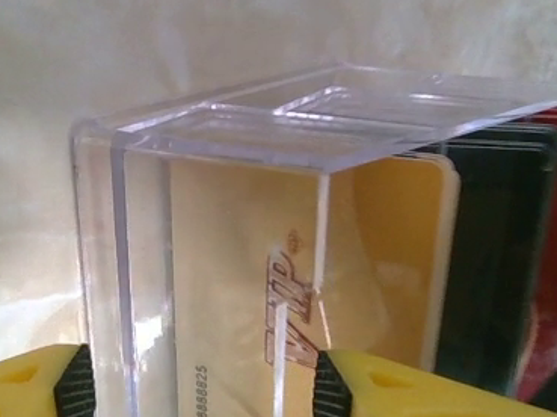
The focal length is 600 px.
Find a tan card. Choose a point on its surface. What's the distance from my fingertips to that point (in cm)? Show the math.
Where the fingertips would meet: pixel (205, 376), depth ~ 9.4 cm
Tan card: pixel (251, 248), depth ~ 12.3 cm
Forward = object depth - fingertip depth = 12.3 - 9.4 = 2.9 cm
Right of the fingertips ~ 1.0 cm
Down from the fingertips ~ -1.6 cm
Straight-line distance = sqrt(forward**2 + right**2 + down**2) = sqrt(2.9**2 + 1.0**2 + (-1.6)**2) = 3.5 cm
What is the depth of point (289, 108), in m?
0.152
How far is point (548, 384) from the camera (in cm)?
11.7
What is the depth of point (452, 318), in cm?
13.1
